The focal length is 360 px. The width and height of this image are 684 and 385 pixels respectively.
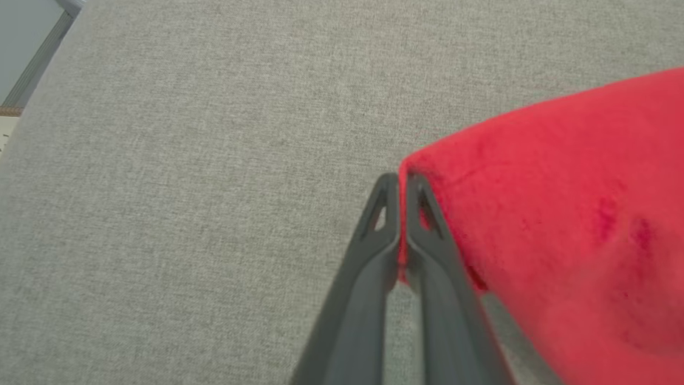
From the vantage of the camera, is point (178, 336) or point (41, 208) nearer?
point (178, 336)

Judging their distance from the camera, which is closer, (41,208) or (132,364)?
(132,364)

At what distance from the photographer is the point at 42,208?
20.6 centimetres

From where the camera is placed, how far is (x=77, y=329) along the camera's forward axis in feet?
0.597

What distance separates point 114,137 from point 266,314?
132 millimetres

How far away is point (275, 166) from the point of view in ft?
0.618

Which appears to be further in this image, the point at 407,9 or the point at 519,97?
the point at 407,9

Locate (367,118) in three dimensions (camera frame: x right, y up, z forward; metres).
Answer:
(0.014, 0.040, 0.188)

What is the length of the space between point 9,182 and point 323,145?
18.0cm

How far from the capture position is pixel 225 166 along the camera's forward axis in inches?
7.60

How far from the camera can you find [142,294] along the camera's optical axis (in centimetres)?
18.1

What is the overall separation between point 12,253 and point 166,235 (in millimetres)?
86

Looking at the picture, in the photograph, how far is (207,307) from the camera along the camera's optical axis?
0.174 metres

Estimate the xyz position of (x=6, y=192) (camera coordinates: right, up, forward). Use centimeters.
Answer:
(-18.5, 0.0, 21.6)

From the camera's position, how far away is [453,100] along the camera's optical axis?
0.185 m

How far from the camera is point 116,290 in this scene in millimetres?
184

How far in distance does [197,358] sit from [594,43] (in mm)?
263

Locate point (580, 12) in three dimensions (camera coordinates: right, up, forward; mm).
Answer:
(145, 110, 193)

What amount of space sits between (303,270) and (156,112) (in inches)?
4.89

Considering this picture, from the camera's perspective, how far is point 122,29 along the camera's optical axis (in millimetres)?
244

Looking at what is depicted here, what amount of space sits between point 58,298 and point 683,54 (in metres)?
0.358
